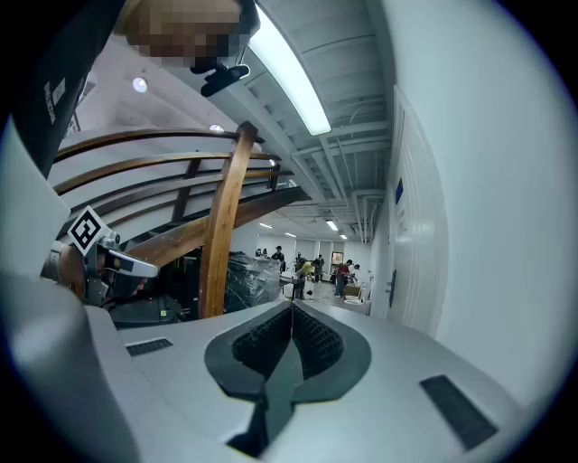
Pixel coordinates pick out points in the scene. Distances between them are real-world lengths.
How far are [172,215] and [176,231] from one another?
1508 millimetres

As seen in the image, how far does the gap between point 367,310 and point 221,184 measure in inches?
121.27

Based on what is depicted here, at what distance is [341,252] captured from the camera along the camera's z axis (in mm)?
3525

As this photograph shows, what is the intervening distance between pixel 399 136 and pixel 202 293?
1.791m

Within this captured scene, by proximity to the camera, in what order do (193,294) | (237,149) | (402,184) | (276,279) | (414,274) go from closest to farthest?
(414,274) → (402,184) → (237,149) → (193,294) → (276,279)

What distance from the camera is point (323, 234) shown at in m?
3.432

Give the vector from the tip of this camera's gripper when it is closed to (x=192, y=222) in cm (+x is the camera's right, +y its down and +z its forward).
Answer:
(-68.8, -14.7, 76.5)

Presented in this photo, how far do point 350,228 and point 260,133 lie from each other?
261.9 centimetres

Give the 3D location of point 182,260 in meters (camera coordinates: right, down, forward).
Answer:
(-1.055, 0.247, 1.157)

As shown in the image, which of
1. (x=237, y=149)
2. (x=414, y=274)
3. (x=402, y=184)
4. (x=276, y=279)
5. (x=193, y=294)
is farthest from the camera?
(x=276, y=279)

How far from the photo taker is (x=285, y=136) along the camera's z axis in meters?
1.386

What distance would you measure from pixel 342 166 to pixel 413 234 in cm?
129.9

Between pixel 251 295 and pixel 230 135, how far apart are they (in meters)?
1.572

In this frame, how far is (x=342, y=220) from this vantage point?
2.816 metres

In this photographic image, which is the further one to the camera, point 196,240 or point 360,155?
point 360,155

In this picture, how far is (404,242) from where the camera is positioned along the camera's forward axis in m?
0.788

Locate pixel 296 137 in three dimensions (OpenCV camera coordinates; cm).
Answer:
(8.8, -116.7, 141.6)

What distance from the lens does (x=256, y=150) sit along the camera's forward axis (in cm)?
151.3

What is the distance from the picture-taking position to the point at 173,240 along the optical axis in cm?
76.6

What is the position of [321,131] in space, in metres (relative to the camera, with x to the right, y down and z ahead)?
(0.276, -0.878, 0.978)

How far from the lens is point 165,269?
3.593 feet

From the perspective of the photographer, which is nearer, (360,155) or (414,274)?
(414,274)

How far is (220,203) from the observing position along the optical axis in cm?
91.5

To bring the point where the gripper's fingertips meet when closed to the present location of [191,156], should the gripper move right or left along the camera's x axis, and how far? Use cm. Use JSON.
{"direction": "left", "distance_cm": 69.0}

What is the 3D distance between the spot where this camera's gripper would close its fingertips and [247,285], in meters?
1.468

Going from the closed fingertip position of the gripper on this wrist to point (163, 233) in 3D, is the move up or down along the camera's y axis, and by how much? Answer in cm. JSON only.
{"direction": "up", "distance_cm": 6.7}

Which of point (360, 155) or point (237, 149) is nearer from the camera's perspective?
point (237, 149)
